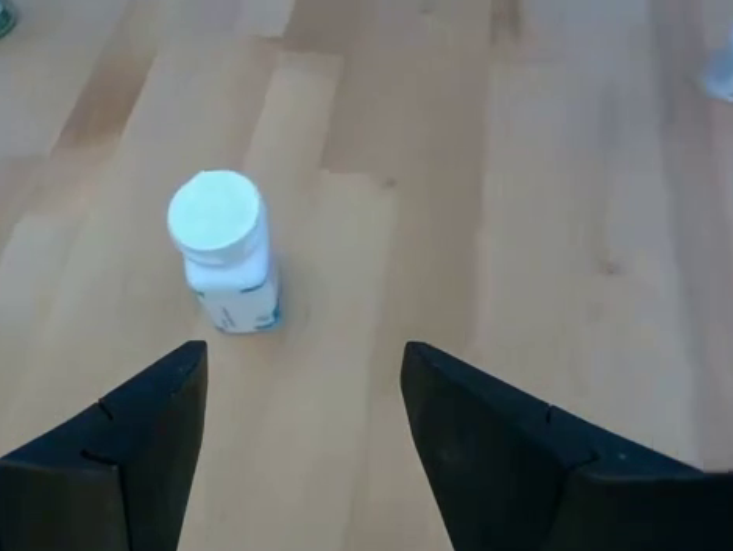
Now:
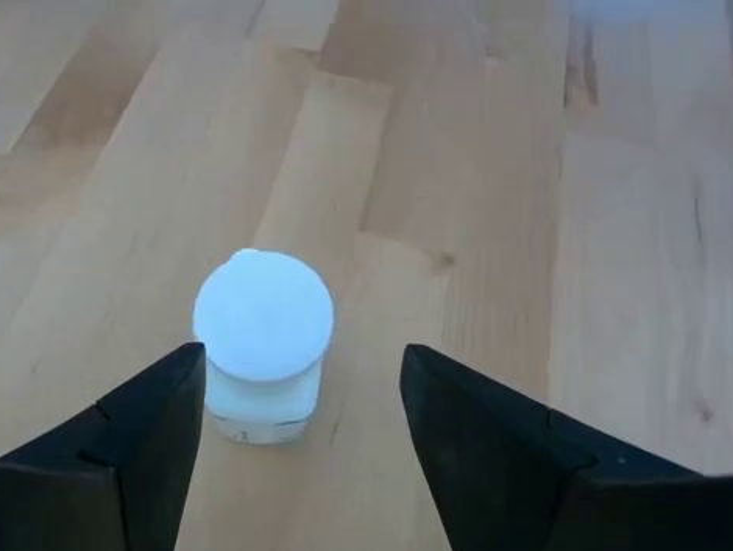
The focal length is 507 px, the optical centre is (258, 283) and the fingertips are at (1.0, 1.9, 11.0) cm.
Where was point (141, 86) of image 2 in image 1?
[144, 87]
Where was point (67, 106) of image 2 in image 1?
[89, 112]
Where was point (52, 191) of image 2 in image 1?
[82, 179]
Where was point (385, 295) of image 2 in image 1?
[340, 219]
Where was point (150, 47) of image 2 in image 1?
[149, 55]
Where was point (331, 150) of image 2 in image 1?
[294, 113]
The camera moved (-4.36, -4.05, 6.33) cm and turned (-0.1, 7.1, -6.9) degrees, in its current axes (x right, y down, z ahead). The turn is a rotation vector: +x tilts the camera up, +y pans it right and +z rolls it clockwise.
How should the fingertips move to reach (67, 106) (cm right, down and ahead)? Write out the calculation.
Match in image 1: (89, 112)
Lens distortion: small
Without the rotation = (89, 112) rotated by (0.1, -7.1, 6.9) degrees = (39, 79)
Shift in x = 39 - 67 = -28 px
Pixels from centre = 39 - 258 = -219 px
Depth = (focal length * move right - pixels from centre * move ahead) / shift = (507 * (-4.36) - (-219) * 6.33) / (-28) = (-2210.52 - (-1386.27)) / (-28) = -824.25 / (-28) = 29.4 cm
Right of the camera = (x - centre x) * depth / focal length = (67 - 258) * 29.4 / 507 = -11.1 cm
Down from the camera = (y - centre y) * depth / focal length = (106 - 283) * 29.4 / 507 = -10.3 cm
From the fingertips = (right, down, depth) - fingertips = (-11.1, -10.3, 29.4) - (1.0, 1.9, 11.0) = (-12.1, -12.2, 18.4) cm
Is that point where the fingertips would close? no
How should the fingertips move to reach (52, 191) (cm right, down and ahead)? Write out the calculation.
Match in image 1: (82, 179)
Lens distortion: small
Without the rotation = (82, 179) rotated by (0.1, -7.1, 6.9) degrees = (23, 147)
Shift in y = 147 - 191 = -44 px
Pixels from centre = 147 - 283 = -136 px
Depth = (focal length * move down - pixels from centre * move ahead) / shift = (507 * (-4.05) - (-136) * 6.33) / (-44) = (-2053.35 - (-860.88)) / (-44) = -1192.47 / (-44) = 27.1 cm
Right of the camera = (x - centre x) * depth / focal length = (52 - 258) * 27.1 / 507 = -11.0 cm
Down from the camera = (y - centre y) * depth / focal length = (191 - 283) * 27.1 / 507 = -4.9 cm
From the fingertips = (right, down, depth) - fingertips = (-11.0, -4.9, 27.1) - (1.0, 1.9, 11.0) = (-12.0, -6.8, 16.1) cm
Is that point where the fingertips would close? no
